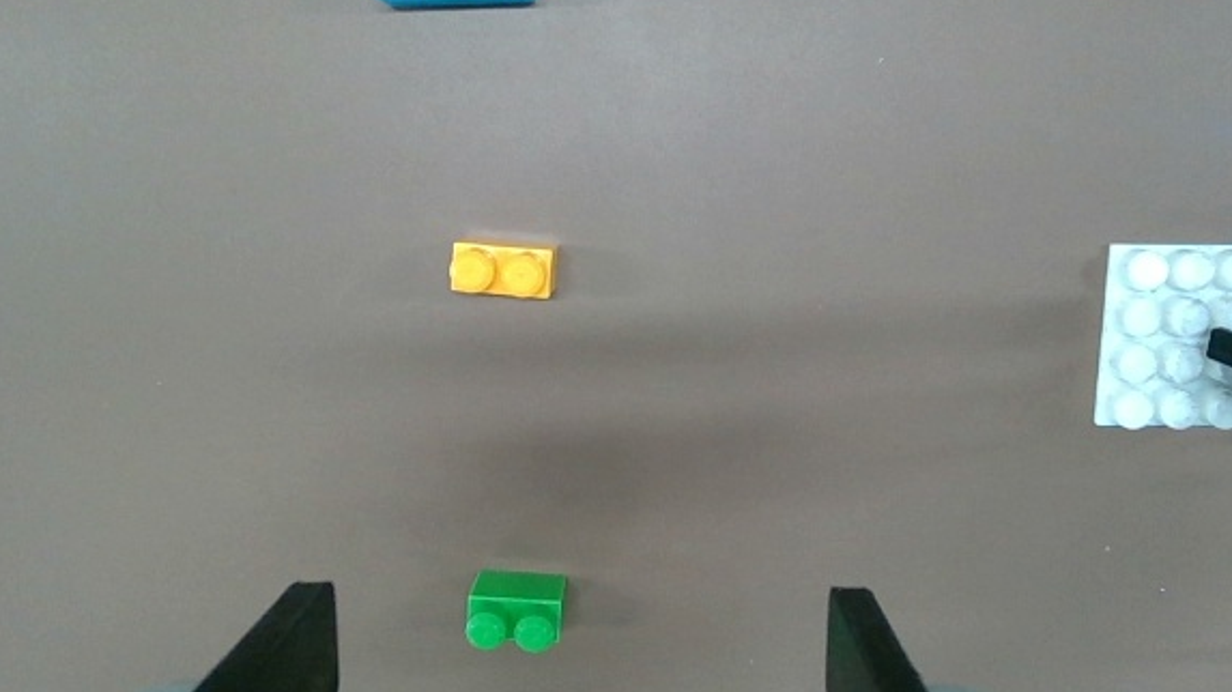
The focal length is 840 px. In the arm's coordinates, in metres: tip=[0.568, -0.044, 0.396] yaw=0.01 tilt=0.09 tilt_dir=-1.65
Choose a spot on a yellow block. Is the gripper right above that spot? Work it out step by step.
Yellow block: at (486, 269)
Where the gripper would land: (628, 278)
Offset right in the image ~ -0.087 m
Offset up in the image ~ 0.014 m
Image right, in the arm's axes = (cos(yaw), sin(yaw)) = (cos(0.01), sin(0.01)) = (1.000, 0.010)
Image up, in the arm's axes = (-sin(yaw), cos(yaw)) = (-0.010, 1.000)
Move = offset right * image right + offset up * image up = -0.087 * (1.000, 0.010) + 0.014 * (-0.010, 1.000) = (-0.087, 0.013) m
New position = tip + move = (0.568, -0.044) + (-0.087, 0.013) = (0.481, -0.031) m
Length of the move = sqrt((-0.087)**2 + 0.013**2) = 0.088 m
Lined up (within 0.02 m)? 0.088 >= 0.02, so no
